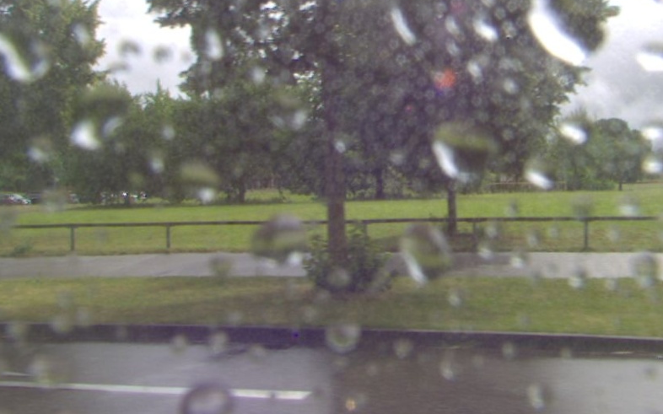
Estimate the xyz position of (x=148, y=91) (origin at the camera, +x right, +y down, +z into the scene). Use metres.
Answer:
(-12.58, -7.68, 57.49)

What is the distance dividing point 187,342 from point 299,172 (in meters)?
38.4

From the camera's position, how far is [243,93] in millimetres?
50413

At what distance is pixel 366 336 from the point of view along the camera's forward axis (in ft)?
28.6

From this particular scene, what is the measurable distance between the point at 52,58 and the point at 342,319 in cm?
1440

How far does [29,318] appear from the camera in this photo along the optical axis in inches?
389

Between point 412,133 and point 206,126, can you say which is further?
point 206,126

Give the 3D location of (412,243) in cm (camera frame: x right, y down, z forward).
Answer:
(184, 78, 1866)

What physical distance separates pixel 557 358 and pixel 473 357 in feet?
2.62

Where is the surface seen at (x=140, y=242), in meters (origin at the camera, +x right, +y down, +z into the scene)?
(-4.78, 0.85, 20.84)

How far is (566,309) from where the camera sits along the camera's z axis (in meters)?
10.1

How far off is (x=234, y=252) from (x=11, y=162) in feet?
28.6

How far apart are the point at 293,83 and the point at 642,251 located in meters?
7.82

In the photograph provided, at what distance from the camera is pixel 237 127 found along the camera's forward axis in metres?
51.6

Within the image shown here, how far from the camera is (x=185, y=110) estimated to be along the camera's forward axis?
2013 inches

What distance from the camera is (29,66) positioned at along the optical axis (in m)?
23.2

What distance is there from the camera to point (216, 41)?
12.5 meters

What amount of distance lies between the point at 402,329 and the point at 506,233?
11.6 m

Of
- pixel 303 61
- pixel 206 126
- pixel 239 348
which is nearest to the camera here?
pixel 239 348

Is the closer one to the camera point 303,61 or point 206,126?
point 303,61

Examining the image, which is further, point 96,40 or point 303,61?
point 96,40

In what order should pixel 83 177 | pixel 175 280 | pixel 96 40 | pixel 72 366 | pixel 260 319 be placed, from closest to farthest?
pixel 72 366
pixel 260 319
pixel 175 280
pixel 96 40
pixel 83 177

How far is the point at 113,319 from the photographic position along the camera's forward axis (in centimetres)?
975
